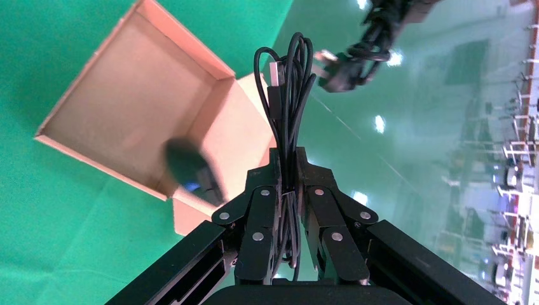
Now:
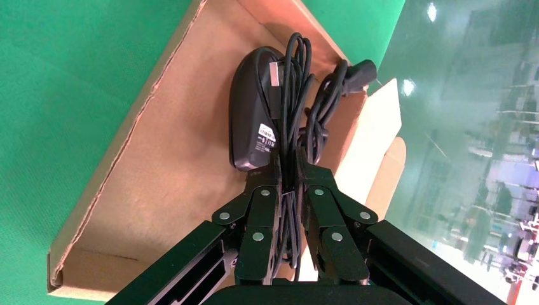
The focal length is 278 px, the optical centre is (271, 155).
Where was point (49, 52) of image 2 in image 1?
[49, 45]
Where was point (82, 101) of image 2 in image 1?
[64, 69]
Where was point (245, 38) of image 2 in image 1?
[158, 47]
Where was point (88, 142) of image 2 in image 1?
[65, 90]
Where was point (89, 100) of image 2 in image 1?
[67, 69]
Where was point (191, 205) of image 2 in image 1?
[123, 135]
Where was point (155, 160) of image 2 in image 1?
[102, 105]
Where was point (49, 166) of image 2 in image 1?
[44, 99]
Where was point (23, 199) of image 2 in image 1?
[30, 112]
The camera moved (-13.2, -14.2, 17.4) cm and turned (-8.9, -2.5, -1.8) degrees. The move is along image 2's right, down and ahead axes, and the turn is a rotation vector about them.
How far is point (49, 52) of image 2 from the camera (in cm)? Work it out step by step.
Match in image 1: (49, 45)
Lens distortion: small
Without the rotation = (49, 45) rotated by (8.9, 2.5, 1.8) degrees = (56, -11)
Disparity in y = -11 - 52 = -63 px
Pixels from centre = -11 - 155 = -166 px
Depth = (focal length * move down - pixels from centre * move ahead) / disparity = (278 * (-14.2) - (-166) * 17.4) / (-63) = (-3947.6 - (-2888.4)) / (-63) = -1059.2 / (-63) = 16.8 cm
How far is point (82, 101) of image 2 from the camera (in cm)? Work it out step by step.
Match in image 1: (64, 69)
Lens distortion: small
Without the rotation = (64, 69) rotated by (8.9, 2.5, 1.8) degrees = (73, 16)
Disparity in y = 16 - 101 = -85 px
Pixels from centre = 16 - 155 = -139 px
Depth = (focal length * move down - pixels from centre * move ahead) / disparity = (278 * (-14.2) - (-139) * 17.4) / (-85) = (-3947.6 - (-2418.6)) / (-85) = -1529 / (-85) = 18.0 cm
